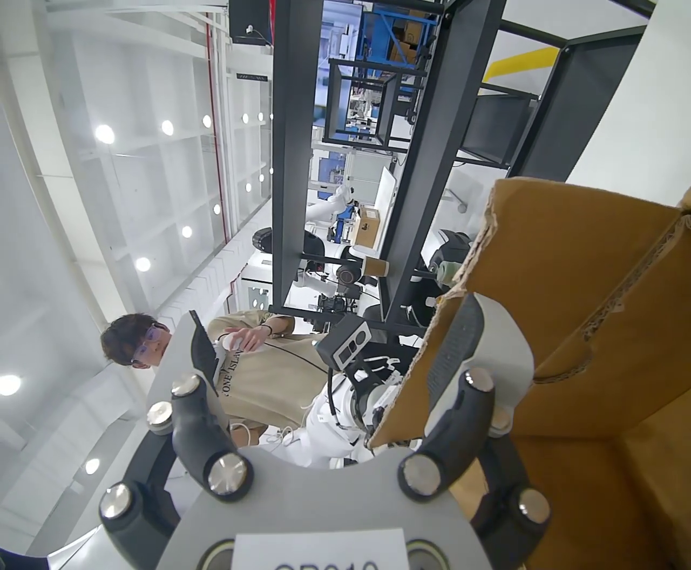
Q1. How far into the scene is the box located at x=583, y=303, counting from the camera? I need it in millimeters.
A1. Around 152 mm.

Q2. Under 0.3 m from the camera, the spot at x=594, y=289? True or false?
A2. True.

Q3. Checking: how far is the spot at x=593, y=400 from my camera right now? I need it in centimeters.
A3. Around 19.6 cm.

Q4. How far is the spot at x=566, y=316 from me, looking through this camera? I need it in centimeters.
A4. Around 15.9 cm.

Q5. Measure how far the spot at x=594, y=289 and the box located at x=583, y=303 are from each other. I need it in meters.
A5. Around 0.011 m.

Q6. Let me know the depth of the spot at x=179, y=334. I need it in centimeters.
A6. Around 10.0 cm.

